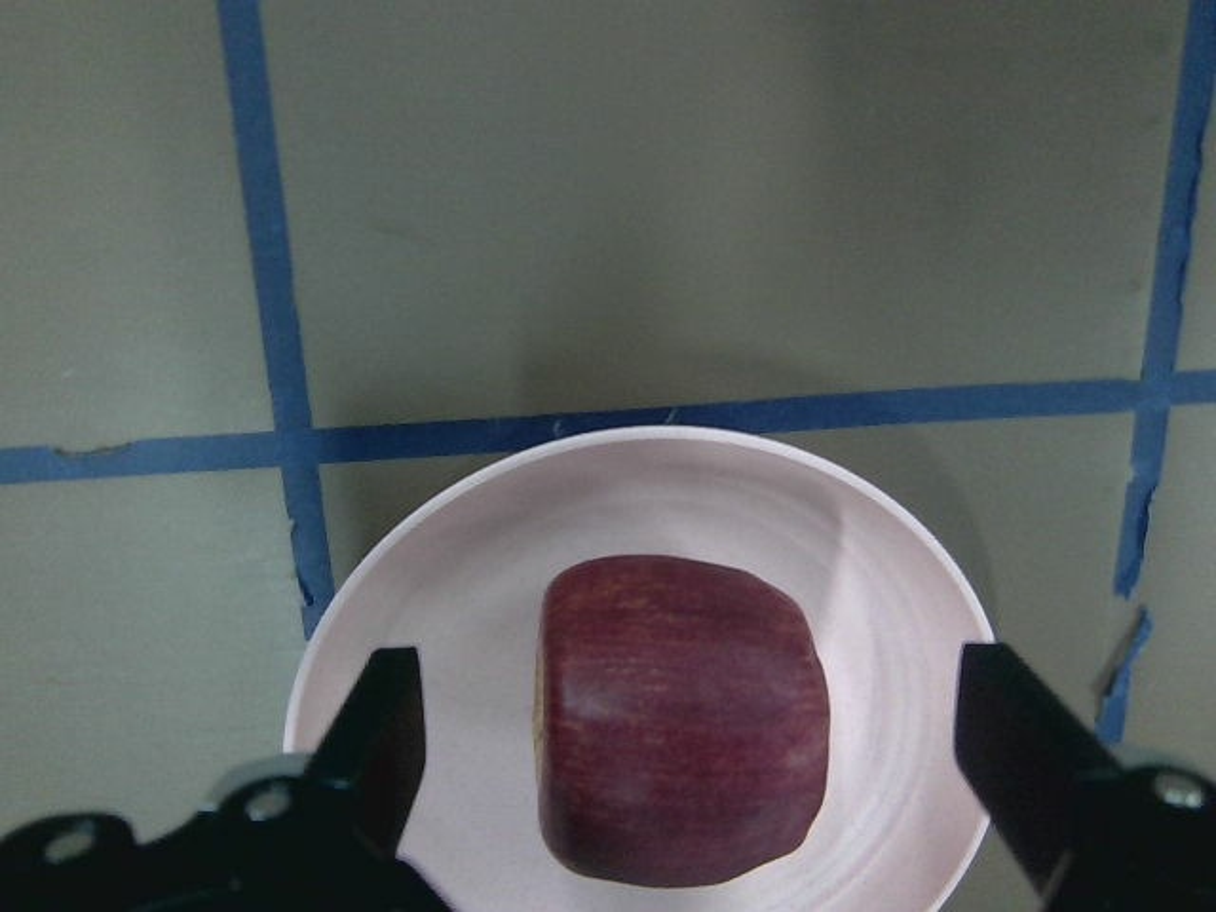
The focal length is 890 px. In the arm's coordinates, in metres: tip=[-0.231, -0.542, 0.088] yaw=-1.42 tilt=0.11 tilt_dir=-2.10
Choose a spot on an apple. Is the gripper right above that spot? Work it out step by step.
Apple: pixel (684, 722)
Going straight down, the gripper lands at: (657, 554)
Offset right in the image ≈ 0.002 m
Offset up in the image ≈ -0.023 m
Image right, in the arm's axes = (cos(yaw), sin(yaw)) = (cos(-1.42), sin(-1.42)) = (0.150, -0.989)
Image up, in the arm's axes = (-sin(yaw), cos(yaw)) = (0.989, 0.150)
Move = offset right * image right + offset up * image up = 0.002 * (0.150, -0.989) + (-0.023) * (0.989, 0.150) = (-0.022, -0.005) m
Target = tip + move = (-0.231, -0.542) + (-0.022, -0.005) = (-0.253, -0.547) m
Length of the move = sqrt((-0.022)^2 + (-0.005)^2) = 0.023 m
Lined up (within 0.02 m)? 0.023 >= 0.02, so no
